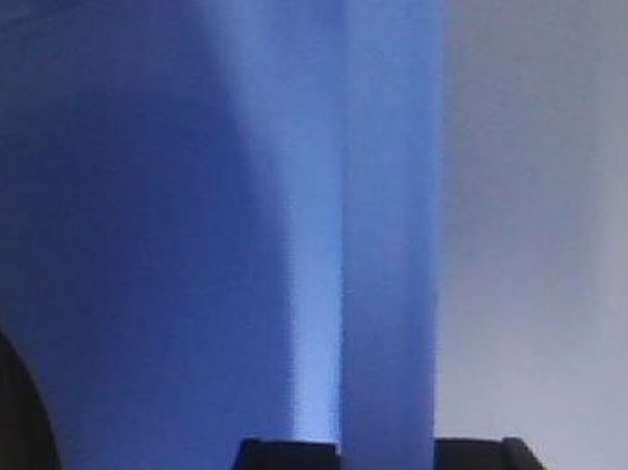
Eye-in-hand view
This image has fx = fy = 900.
The photo places the point at 83,183 at a depth of 21.8 centimeters.
The photo places the point at 621,461 at a depth of 19.4 centimeters.
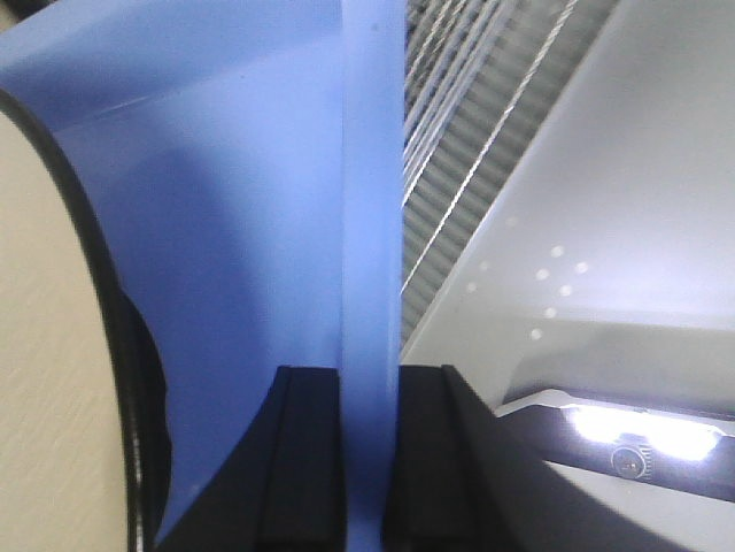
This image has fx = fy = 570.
The photo places the disk near 46,346 at a depth of 17.1 centimeters.
The photo places the point at 71,483 at a depth of 15.3 centimeters.
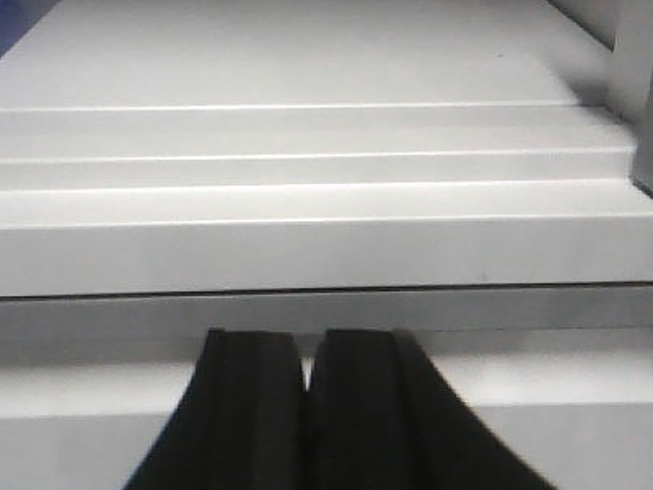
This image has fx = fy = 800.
The photo places the point at 448,153 at a depth of 26.0 centimeters.
The photo places the point at 365,391 at a depth of 9.7 centimeters.
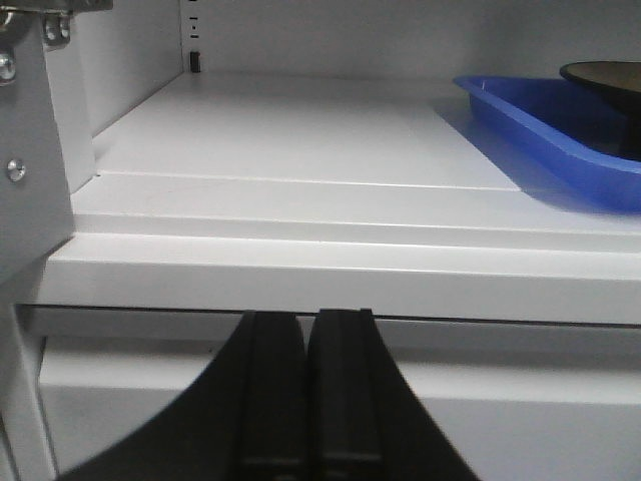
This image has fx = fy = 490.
The photo places the tray near 541,130 at a depth of 29.9 centimeters.
The photo places the point at 141,169 at a depth of 29.9 centimeters.
